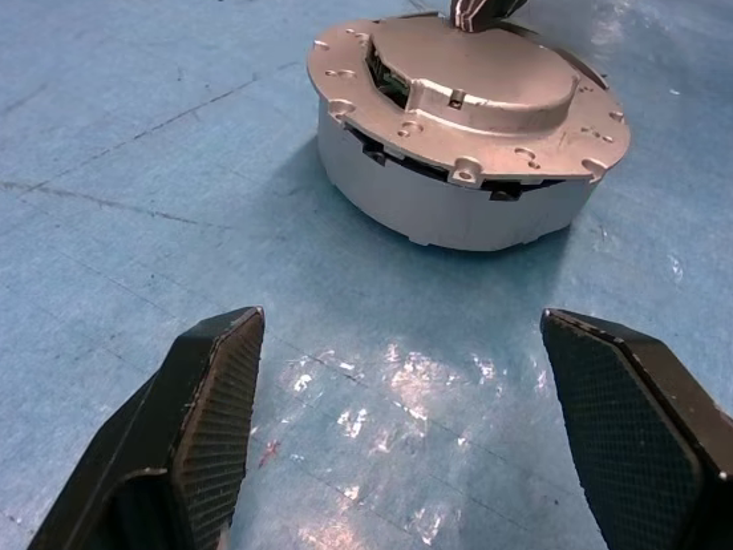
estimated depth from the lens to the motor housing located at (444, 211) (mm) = 138
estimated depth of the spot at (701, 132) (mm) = 211
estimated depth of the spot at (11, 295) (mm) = 127
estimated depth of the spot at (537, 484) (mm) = 116
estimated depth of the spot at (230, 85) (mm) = 191
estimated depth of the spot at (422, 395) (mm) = 125
